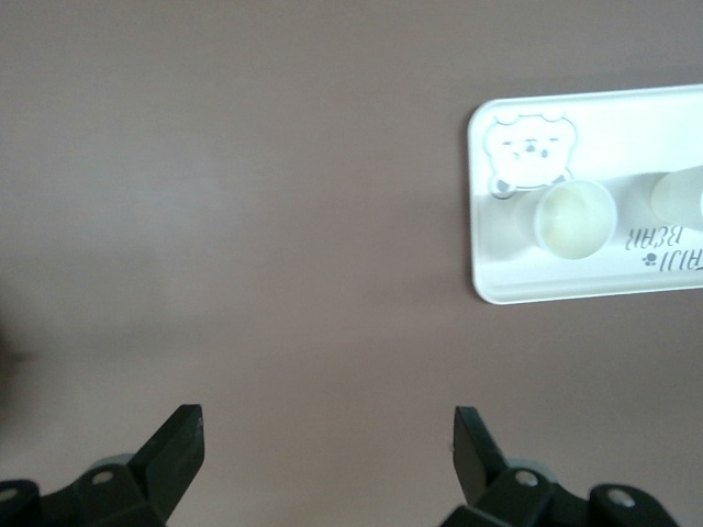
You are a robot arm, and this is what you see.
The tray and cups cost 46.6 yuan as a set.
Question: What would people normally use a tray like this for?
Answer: It is normally used for carrying or serving food and drinks.

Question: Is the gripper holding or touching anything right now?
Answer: No, nothing

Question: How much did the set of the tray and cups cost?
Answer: 46.6 yuan

Question: Can you tell how far the tray located at (516, 253) is from the camera? In centimetres, please. Return JSON.
Answer: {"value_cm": 47.2}

Question: Distance of the point at (409, 141) from the lens? In centimetres, please. Return JSON.
Answer: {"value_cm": 45.6}

Question: the depth at the point at (269, 312)? In centimetres, please. Return JSON.
Answer: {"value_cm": 48.3}

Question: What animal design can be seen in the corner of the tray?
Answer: It has a cartoon bear's face on it.

Question: please estimate depth for the point at (14, 145)
In centimetres, please. Return JSON.
Answer: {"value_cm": 44.9}

